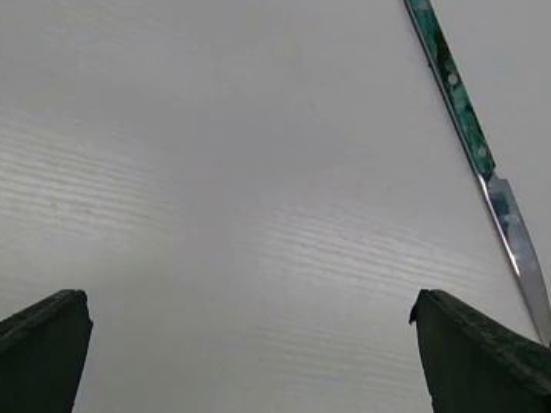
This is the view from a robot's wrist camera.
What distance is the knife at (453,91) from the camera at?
0.350 m.
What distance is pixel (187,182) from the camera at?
0.309 m.
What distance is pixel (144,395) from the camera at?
0.295 m.
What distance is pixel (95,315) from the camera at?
0.292 m.
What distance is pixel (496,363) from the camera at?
0.097 m.
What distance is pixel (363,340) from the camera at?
0.329 m.
